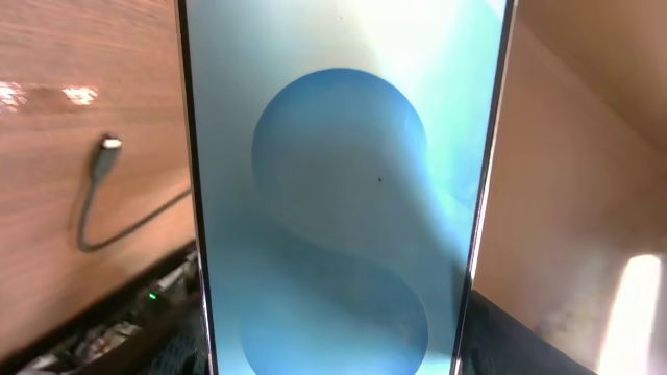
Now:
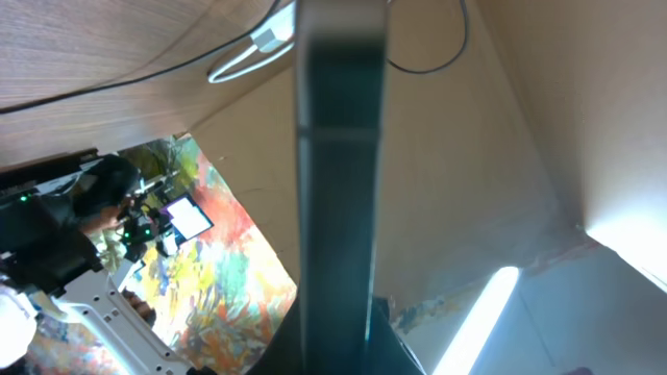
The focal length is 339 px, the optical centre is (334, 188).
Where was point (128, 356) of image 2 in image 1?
out of view
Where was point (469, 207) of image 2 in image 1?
[561, 202]
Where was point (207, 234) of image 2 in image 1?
hidden
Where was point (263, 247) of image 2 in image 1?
hidden
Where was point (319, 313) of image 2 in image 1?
moved
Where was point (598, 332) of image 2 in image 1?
out of view
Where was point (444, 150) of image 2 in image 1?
[513, 151]
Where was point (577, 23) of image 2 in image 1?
out of view
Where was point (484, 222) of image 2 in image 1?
[584, 214]
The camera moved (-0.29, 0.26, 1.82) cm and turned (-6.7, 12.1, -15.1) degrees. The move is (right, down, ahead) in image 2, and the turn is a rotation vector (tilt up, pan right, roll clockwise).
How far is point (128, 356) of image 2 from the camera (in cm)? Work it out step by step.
Match in image 1: out of view, so can't triangulate
Estimated depth: about 41.5 cm
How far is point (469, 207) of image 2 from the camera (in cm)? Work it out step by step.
Match in image 1: (561, 202)
Lens distortion: small
Corrected for the turn = (561, 202) rotated by (6.7, -12.1, 15.1) degrees = (464, 207)
Shift in x = 464 - 469 = -5 px, too small to triangulate
Estimated depth: about 89.9 cm
